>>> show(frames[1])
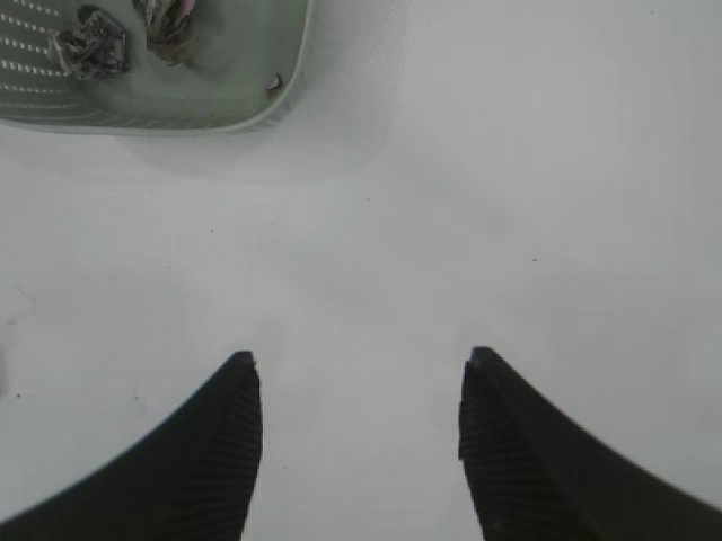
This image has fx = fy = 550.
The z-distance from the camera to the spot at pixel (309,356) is 32 cm.
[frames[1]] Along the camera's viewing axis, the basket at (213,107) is 31 cm out.
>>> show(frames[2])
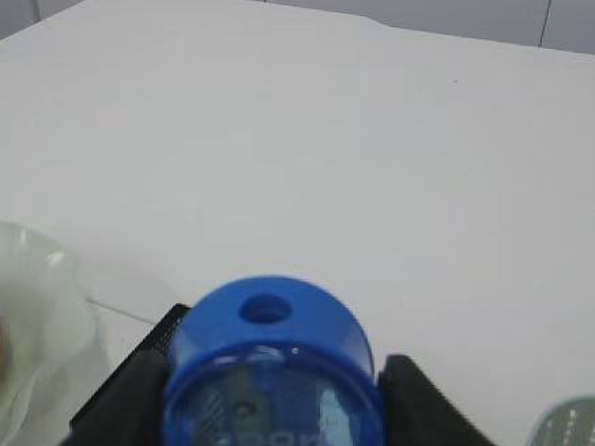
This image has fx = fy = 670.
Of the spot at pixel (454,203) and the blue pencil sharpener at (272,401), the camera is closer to the blue pencil sharpener at (272,401).
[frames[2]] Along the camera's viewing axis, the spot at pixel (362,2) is 100 cm out.
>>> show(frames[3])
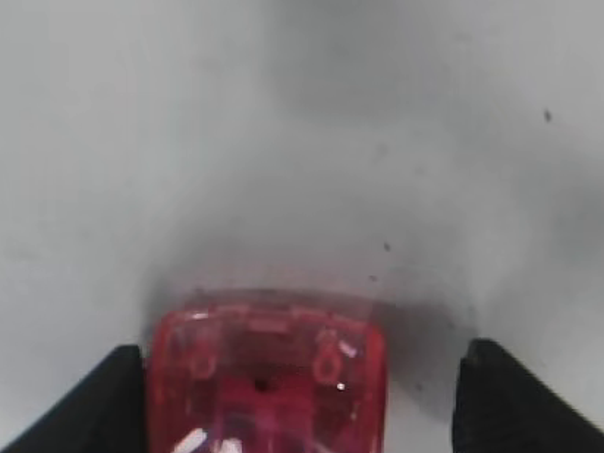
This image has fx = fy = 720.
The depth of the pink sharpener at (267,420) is 11 cm.
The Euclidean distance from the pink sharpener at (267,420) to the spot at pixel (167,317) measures 2 cm.
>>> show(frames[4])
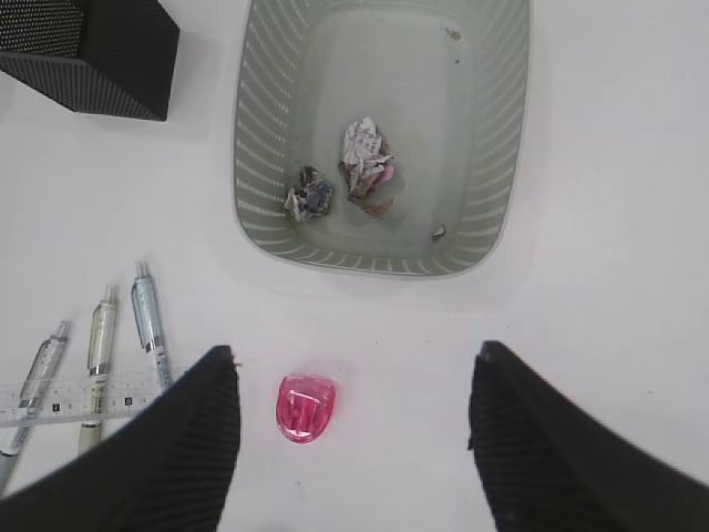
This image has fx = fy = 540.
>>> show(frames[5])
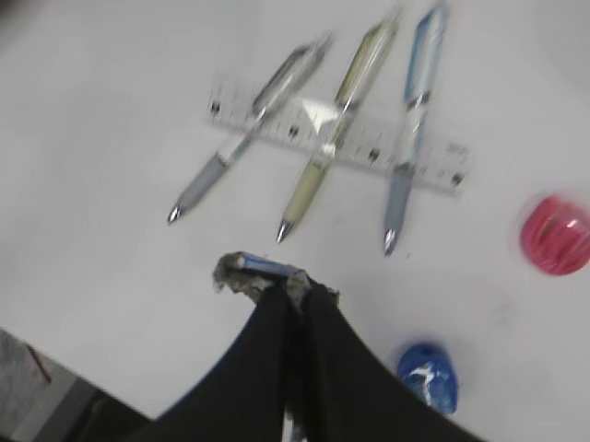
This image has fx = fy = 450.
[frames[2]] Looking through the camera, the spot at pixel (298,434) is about 10 cm away.
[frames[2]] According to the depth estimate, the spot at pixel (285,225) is 53 cm from the camera.
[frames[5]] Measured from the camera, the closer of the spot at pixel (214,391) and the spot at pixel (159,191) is the spot at pixel (214,391).
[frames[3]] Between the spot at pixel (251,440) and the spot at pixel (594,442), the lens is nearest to the spot at pixel (594,442).
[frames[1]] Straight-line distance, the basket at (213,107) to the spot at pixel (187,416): 25 cm.
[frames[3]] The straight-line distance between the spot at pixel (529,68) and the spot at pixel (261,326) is 5 cm.
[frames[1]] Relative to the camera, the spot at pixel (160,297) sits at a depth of 32 cm.
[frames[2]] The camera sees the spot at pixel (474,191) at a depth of 57 cm.
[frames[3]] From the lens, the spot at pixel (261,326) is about 11 cm away.
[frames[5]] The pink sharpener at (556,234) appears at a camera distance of 26 cm.
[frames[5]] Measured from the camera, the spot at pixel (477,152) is 27 cm away.
